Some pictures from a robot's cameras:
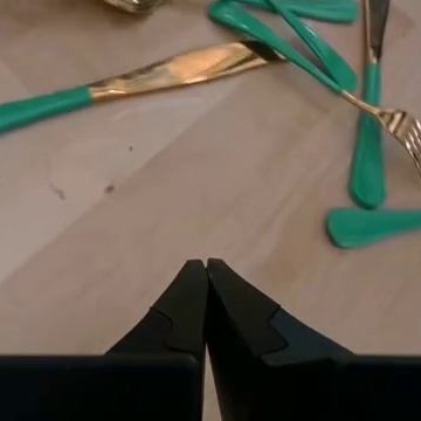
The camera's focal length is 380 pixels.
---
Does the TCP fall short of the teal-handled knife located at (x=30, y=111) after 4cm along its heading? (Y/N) Y
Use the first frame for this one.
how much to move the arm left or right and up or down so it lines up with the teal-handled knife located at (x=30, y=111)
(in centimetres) left 8 and up 4
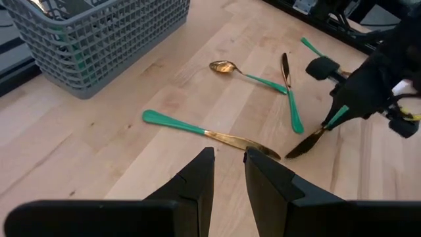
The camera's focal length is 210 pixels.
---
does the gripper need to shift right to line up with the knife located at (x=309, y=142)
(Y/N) Y
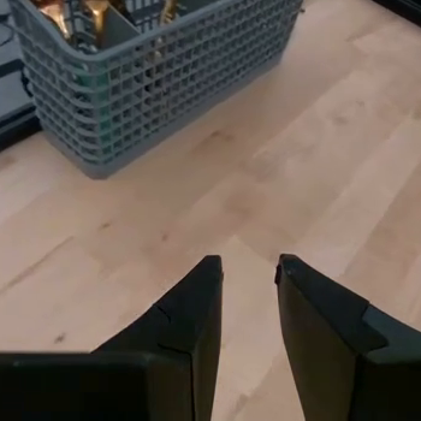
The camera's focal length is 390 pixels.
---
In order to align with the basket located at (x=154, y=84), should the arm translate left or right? left
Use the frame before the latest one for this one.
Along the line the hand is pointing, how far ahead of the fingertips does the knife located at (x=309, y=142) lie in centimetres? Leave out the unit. 24
